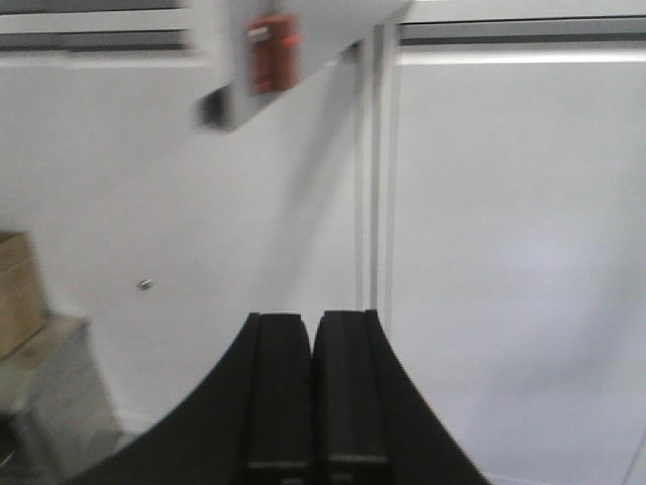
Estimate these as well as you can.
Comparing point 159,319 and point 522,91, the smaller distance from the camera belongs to point 522,91.
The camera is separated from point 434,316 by 0.819 m.
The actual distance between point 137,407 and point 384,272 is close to 0.686 m.
